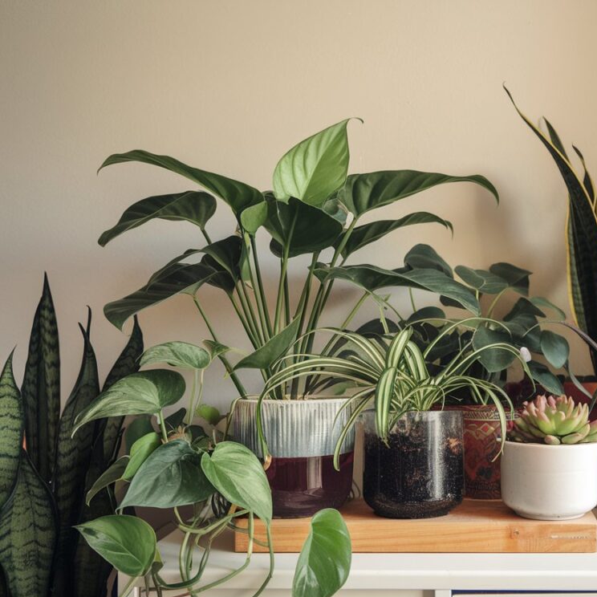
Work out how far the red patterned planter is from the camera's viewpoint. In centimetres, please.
122.7 centimeters.
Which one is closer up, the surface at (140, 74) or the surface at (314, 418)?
The surface at (314, 418).
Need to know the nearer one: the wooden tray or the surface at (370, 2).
The wooden tray.
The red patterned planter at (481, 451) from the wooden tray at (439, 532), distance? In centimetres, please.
15.4 centimeters.
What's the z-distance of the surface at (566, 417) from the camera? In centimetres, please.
112.3 centimeters.
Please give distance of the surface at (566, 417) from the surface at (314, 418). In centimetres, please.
26.8 centimeters.
